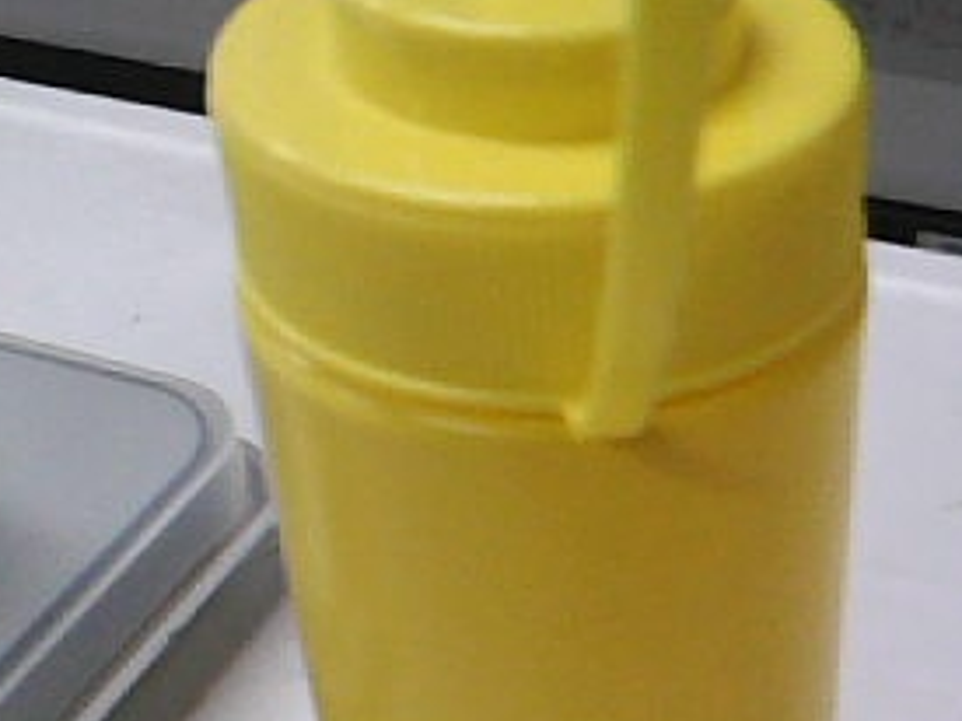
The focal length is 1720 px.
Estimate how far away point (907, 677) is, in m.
0.326
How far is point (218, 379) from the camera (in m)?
0.393
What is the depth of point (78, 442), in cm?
31.6
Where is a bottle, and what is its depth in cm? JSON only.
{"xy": [547, 568], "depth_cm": 15.9}
